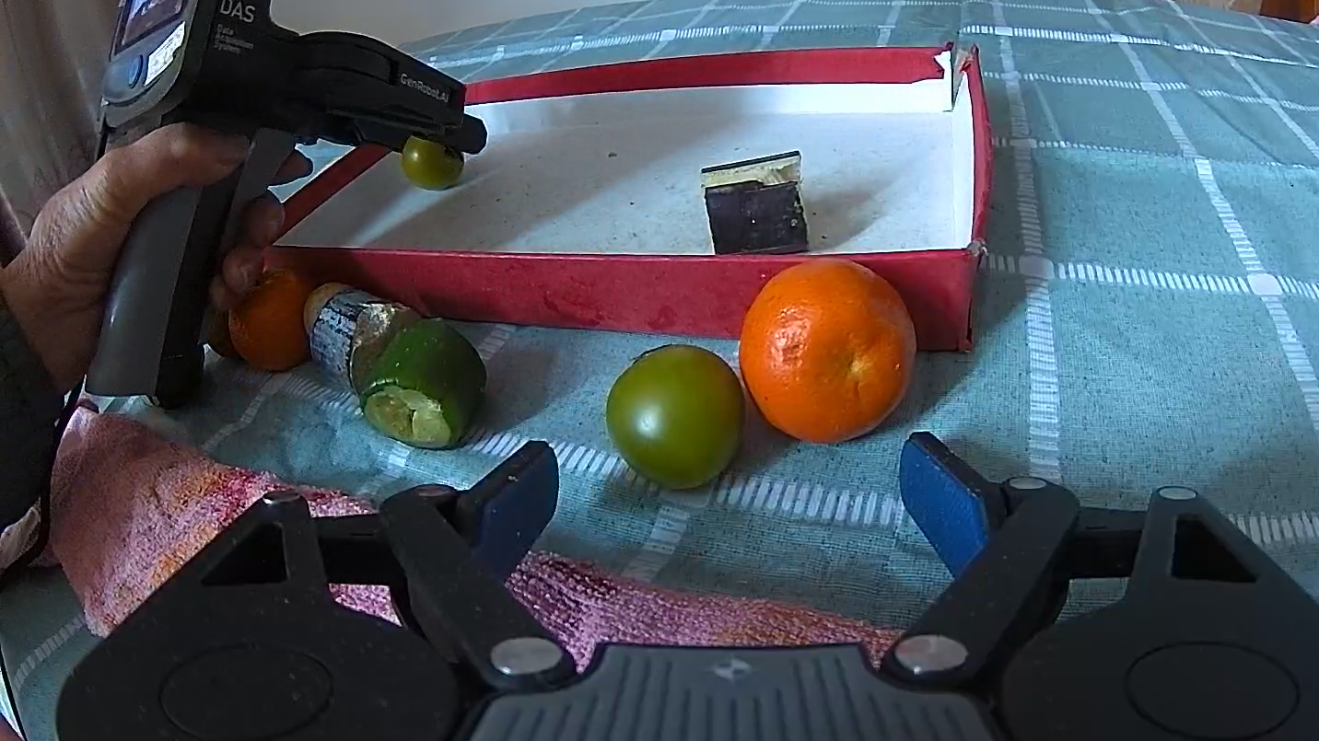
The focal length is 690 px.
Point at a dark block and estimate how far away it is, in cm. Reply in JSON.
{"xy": [753, 208], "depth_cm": 23.1}
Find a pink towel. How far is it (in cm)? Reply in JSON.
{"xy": [167, 504], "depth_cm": 15.4}
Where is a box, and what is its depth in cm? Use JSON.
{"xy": [609, 279], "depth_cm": 21.0}
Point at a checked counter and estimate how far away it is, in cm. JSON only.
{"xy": [1152, 265], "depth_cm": 21.4}
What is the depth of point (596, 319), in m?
0.225
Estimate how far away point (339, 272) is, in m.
0.243
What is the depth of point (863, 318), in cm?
15.8
